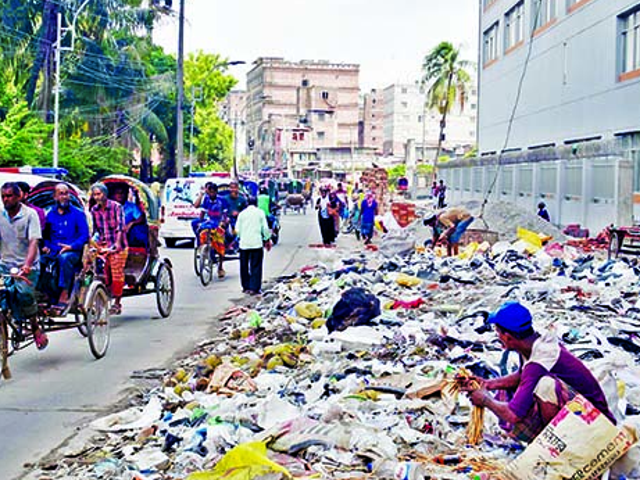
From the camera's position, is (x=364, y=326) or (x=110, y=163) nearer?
(x=364, y=326)

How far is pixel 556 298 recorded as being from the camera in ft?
44.1

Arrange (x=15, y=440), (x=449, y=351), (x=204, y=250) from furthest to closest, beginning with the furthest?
(x=204, y=250), (x=449, y=351), (x=15, y=440)

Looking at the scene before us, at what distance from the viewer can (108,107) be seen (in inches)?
1893

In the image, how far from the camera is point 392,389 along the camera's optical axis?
8.37 metres

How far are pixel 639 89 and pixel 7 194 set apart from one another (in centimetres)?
2314

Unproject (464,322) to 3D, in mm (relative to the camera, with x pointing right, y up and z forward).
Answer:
(1629, -939, 11923)

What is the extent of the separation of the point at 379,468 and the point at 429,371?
3003mm

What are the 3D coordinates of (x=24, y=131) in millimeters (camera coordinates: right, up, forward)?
(-10101, 3726, 34776)

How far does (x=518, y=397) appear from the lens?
20.2 feet

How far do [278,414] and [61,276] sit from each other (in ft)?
13.7

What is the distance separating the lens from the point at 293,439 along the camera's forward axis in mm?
6614

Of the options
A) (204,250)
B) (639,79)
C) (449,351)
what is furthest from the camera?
(639,79)

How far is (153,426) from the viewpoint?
26.0ft

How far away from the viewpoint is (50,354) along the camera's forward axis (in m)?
11.9

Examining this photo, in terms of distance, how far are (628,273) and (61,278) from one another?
909 cm

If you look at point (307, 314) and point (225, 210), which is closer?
point (307, 314)

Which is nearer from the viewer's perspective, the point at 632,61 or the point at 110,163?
the point at 632,61

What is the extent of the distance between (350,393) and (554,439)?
2.94m

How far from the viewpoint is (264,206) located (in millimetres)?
25704

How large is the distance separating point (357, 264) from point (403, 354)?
32.4ft

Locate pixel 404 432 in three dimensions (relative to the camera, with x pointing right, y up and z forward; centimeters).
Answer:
(56, -129, 699)

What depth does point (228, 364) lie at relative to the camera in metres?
10.4
